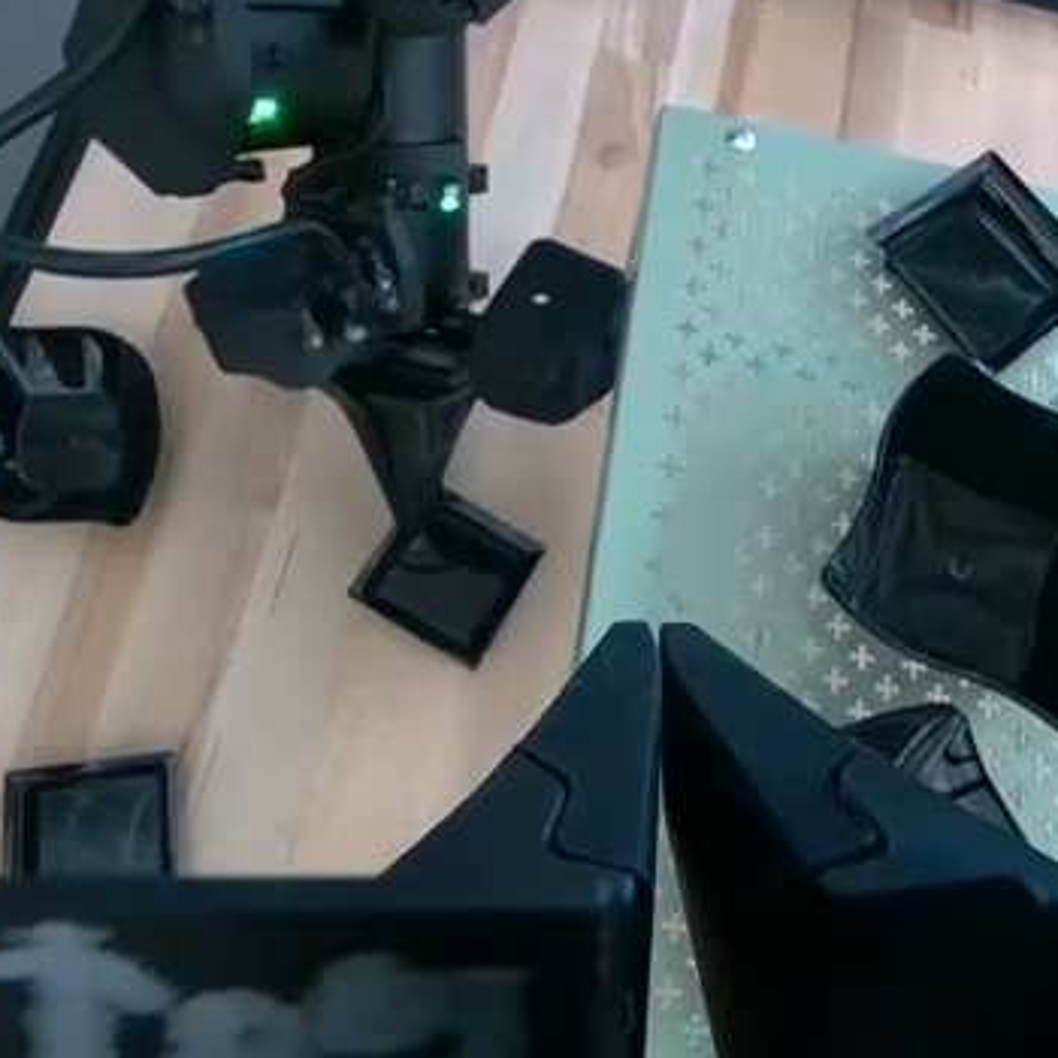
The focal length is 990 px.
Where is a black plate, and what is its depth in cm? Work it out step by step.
Pixel: (989, 261)
Edge pixels: (929, 193), (1051, 331)
Span in pixels = √((1051 − 929)² + (331 − 193)²) = 184 px
Physical span ≈ 6.1 cm
Distance from the camera = focal length × physical span ÷ span in pixels = 990 × 6.1 ÷ 184 = 32.8 cm
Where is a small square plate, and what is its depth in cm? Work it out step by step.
Pixel: (445, 578)
Edge pixels: (411, 632), (483, 513)
Span in pixels = √((483 − 411)² + (632 − 513)²) = 139 px
Physical span ≈ 6.0 cm
Distance from the camera = focal length × physical span ÷ span in pixels = 990 × 6.0 ÷ 139 = 42.7 cm
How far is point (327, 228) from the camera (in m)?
0.32
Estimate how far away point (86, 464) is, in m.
0.41
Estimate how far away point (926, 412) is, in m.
0.28
